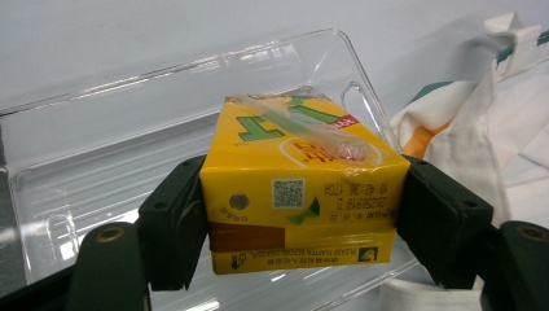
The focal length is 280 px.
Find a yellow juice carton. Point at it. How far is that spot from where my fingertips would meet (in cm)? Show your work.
Where the fingertips would meet: pixel (298, 174), depth ≈ 11.4 cm
Yellow juice carton: pixel (302, 204), depth ≈ 8.4 cm
Forward = object depth - fingertip depth = 8.4 - 11.4 = -3.0 cm
Right of the fingertips ≈ -0.1 cm
Down from the fingertips ≈ 0.7 cm
Distance = √(forward² + right² + down²) = √((-3.0)² + (-0.1)² + 0.7²) = 3.1 cm
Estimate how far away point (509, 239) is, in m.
0.06
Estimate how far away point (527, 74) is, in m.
0.26
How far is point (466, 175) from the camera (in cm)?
18.9
